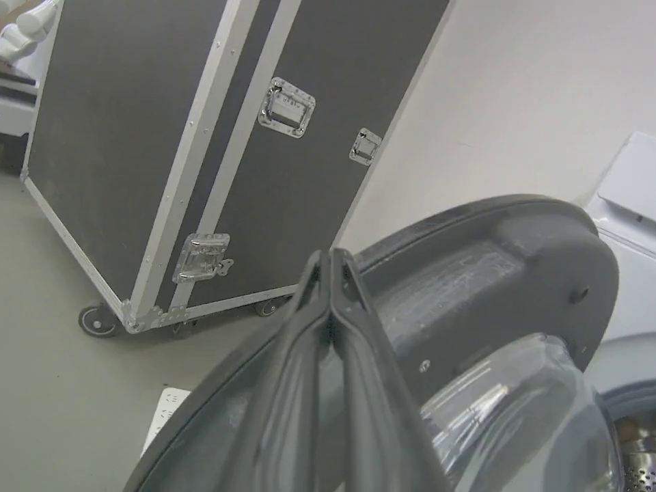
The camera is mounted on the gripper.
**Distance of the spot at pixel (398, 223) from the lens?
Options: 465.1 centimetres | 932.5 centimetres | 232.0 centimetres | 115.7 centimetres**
115.7 centimetres

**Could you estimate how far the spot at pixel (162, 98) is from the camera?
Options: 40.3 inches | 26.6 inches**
26.6 inches

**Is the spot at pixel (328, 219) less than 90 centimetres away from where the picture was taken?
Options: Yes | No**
No

